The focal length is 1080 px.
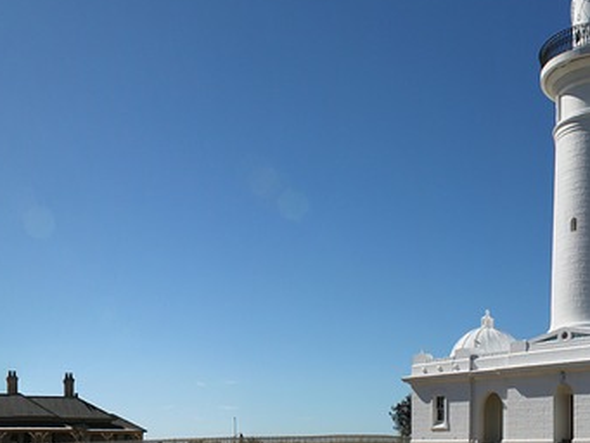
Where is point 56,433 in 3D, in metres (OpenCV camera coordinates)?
(-12.29, 11.57, 63.59)

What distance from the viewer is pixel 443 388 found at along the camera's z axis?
41960 millimetres

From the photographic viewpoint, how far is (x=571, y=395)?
36.2 meters

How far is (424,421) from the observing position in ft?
141

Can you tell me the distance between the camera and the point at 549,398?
3646 centimetres

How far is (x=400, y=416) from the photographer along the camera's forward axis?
70.3m

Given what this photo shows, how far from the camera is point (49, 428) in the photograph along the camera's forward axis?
62.8 m

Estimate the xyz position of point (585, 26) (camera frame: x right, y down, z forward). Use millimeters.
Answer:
(10784, -7266, 38842)

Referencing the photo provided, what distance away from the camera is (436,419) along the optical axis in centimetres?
4228

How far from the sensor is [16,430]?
61142 mm

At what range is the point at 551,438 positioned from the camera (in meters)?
36.3

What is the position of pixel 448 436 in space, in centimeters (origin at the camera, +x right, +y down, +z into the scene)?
(599, 832, 4130)
